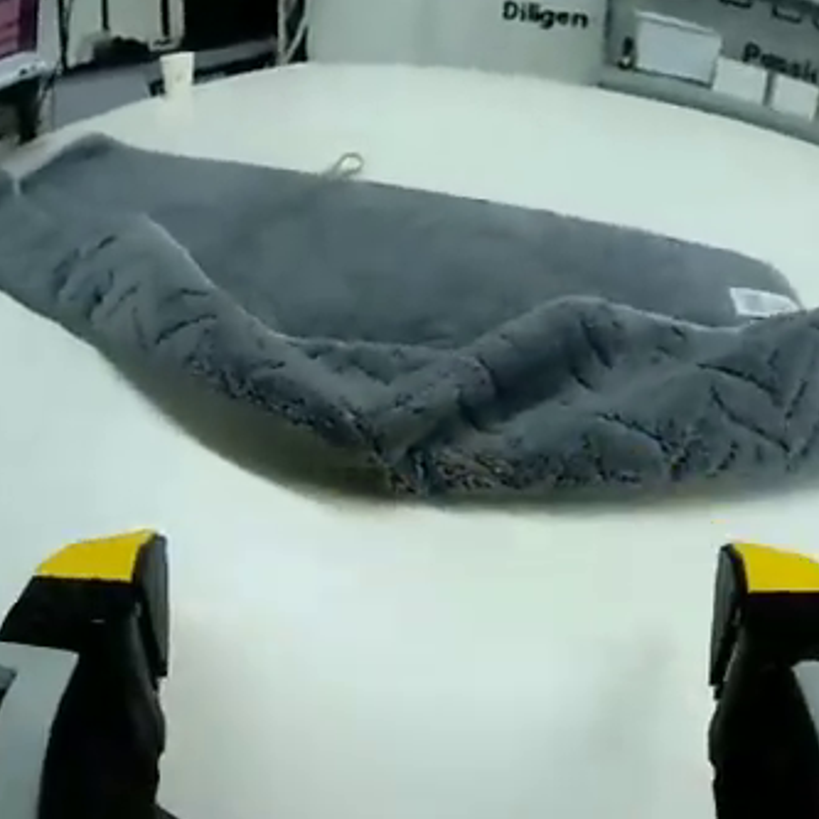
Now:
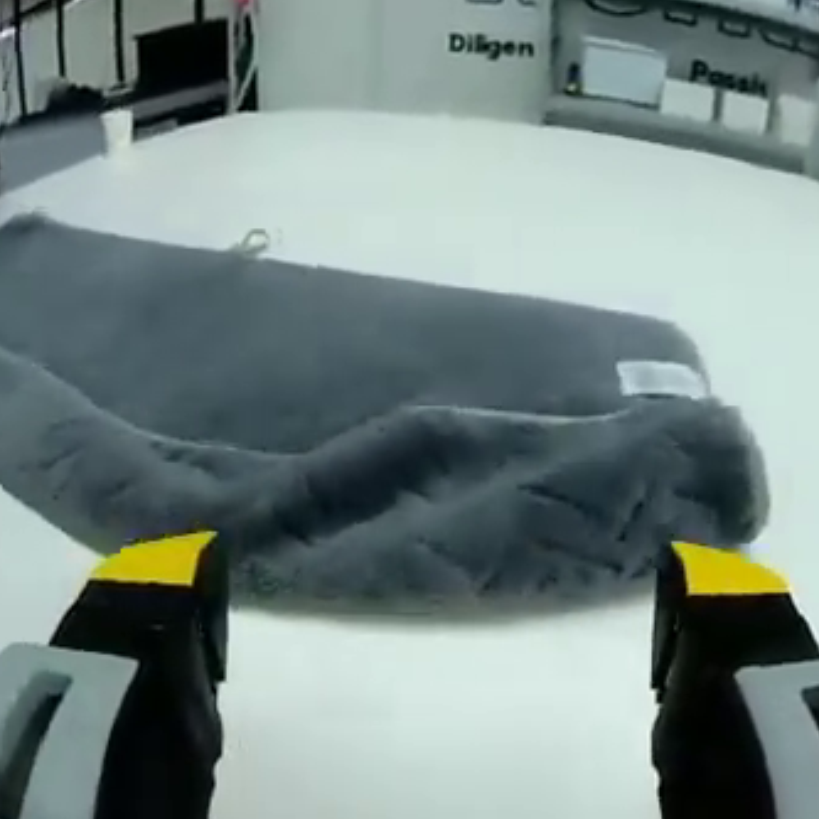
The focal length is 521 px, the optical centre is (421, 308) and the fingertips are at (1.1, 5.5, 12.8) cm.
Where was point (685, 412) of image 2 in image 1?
out of view
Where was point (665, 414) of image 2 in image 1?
[801, 317]
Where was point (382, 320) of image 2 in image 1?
[495, 236]
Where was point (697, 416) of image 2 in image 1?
out of view
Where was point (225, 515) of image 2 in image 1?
[393, 402]
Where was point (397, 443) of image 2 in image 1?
[559, 331]
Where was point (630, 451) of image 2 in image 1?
[789, 336]
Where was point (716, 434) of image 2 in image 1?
out of view
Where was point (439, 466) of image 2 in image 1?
[599, 356]
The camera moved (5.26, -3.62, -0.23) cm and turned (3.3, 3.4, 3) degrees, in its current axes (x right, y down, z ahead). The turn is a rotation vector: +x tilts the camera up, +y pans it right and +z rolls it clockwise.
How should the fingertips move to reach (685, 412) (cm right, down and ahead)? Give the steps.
Same point in image 1: out of view, so can't triangulate
Depth ~ 16.8 cm
Right of the camera ~ 9.5 cm
Down from the camera ~ 3.7 cm
From the fingertips = (right, down, depth) - fingertips = (9.5, 3.7, 16.8) - (1.1, 5.5, 12.8) = (8.4, -1.8, 4.0) cm
If I closed now, would that point be between the fingertips? no
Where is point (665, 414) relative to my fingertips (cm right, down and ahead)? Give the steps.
Same point in image 1: (801, 317)
Lens distortion: too large to triangulate
Depth ~ 17.2 cm
Right of the camera ~ 8.8 cm
Down from the camera ~ 3.8 cm
From the fingertips = (right, down, depth) - fingertips = (8.8, 3.8, 17.2) - (1.1, 5.5, 12.8) = (7.7, -1.7, 4.4) cm
If I closed now, would that point be between the fingertips? no
